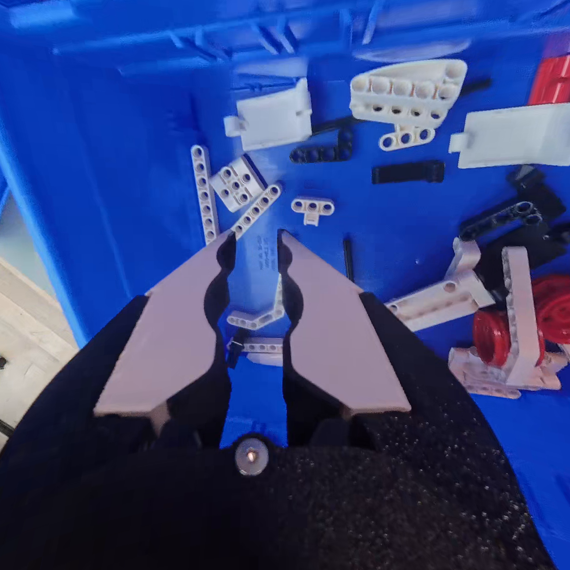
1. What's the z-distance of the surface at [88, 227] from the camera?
~104 millimeters
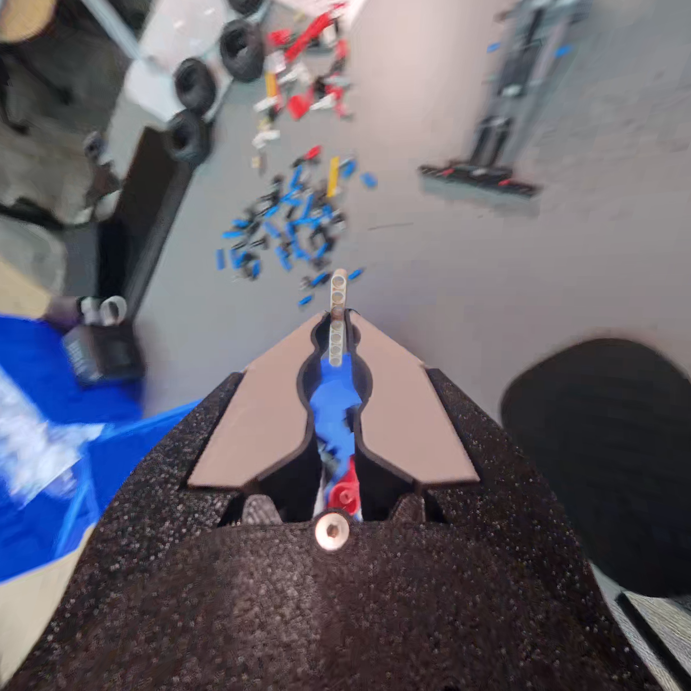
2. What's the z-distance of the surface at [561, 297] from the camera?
~243 millimeters
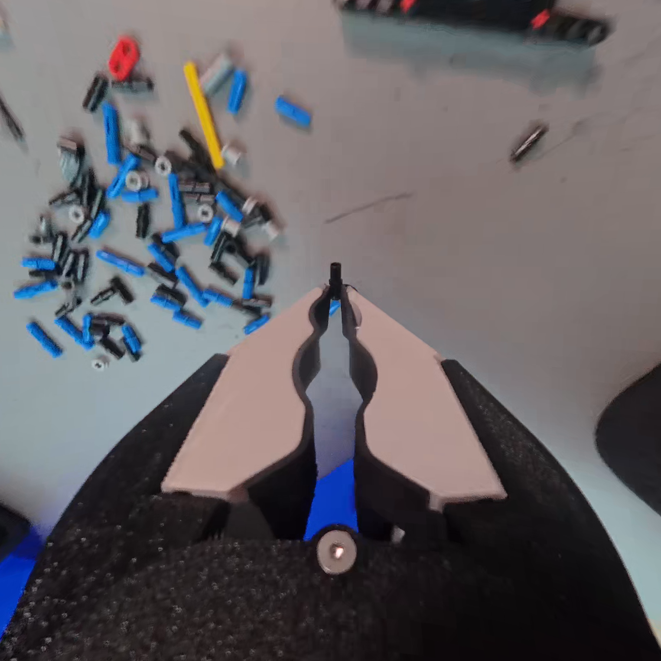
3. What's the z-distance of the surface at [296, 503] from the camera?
~77 millimeters
